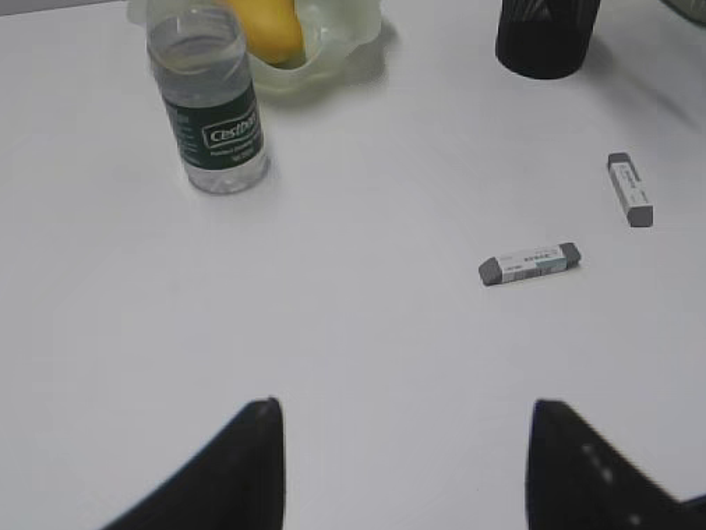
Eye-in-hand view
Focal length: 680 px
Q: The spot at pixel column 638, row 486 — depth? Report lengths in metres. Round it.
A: 0.09 m
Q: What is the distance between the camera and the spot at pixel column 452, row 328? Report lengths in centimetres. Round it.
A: 41 cm
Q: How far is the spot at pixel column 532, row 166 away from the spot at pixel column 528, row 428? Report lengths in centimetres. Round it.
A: 21 cm
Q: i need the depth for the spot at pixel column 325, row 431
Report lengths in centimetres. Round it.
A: 37 cm
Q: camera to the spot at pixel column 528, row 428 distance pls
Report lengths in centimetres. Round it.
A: 37 cm
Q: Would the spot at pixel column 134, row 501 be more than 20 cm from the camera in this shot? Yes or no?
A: yes
